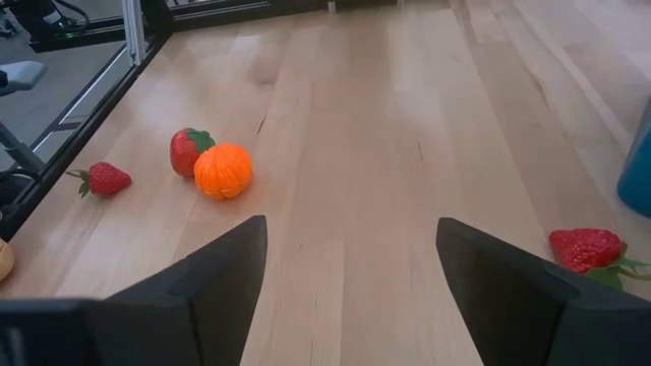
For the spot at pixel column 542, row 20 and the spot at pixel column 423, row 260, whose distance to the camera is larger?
the spot at pixel column 542, row 20

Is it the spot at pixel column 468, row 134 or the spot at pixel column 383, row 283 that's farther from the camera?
the spot at pixel column 468, row 134

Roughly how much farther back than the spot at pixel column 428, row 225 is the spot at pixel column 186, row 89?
20.7 centimetres

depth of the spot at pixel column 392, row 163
30.3 centimetres

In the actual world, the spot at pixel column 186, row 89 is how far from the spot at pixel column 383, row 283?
38.6 centimetres

